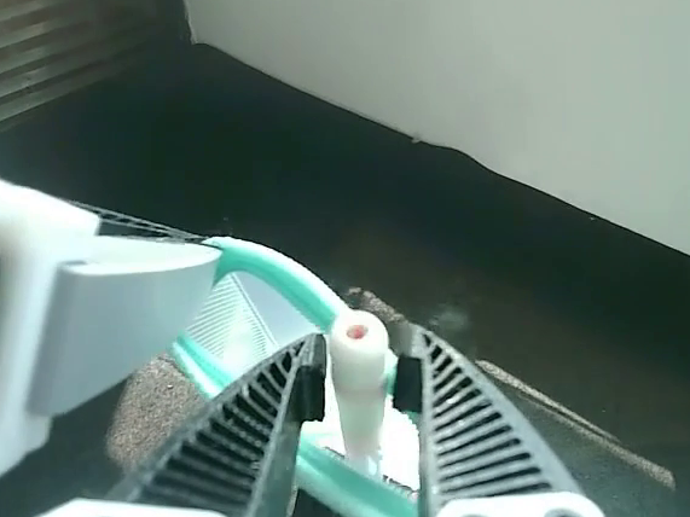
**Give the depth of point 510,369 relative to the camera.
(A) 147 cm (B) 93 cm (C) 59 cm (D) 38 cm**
D

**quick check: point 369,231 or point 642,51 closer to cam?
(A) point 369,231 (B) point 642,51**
B

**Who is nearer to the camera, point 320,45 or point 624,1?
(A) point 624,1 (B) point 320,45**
A

